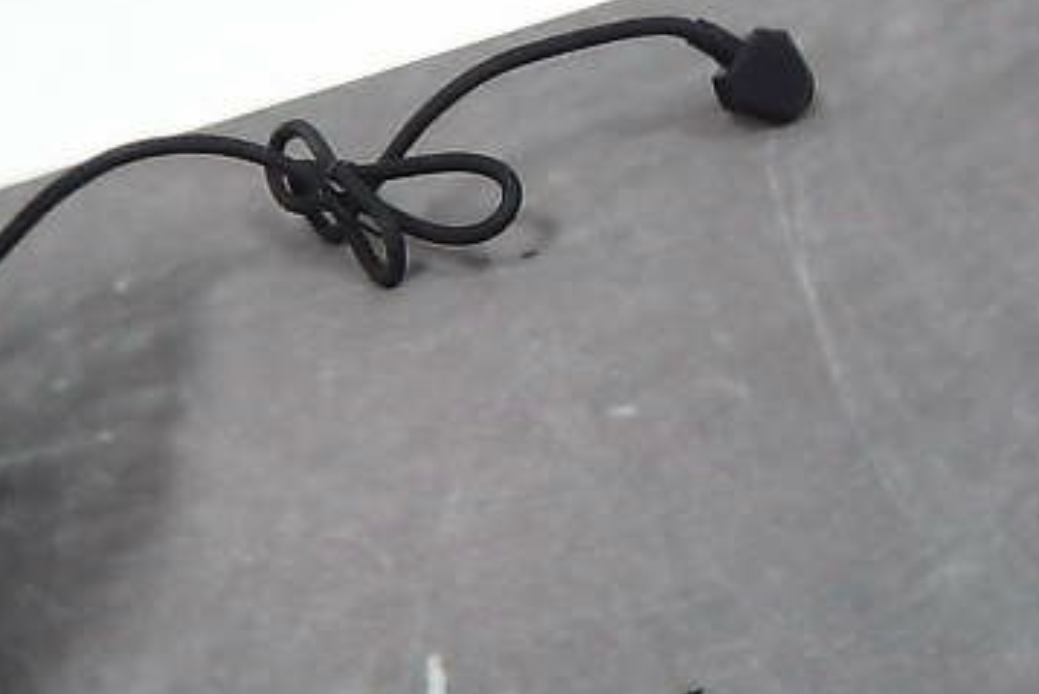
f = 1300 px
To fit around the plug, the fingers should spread 37 mm.
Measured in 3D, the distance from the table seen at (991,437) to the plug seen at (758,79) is 231 mm.
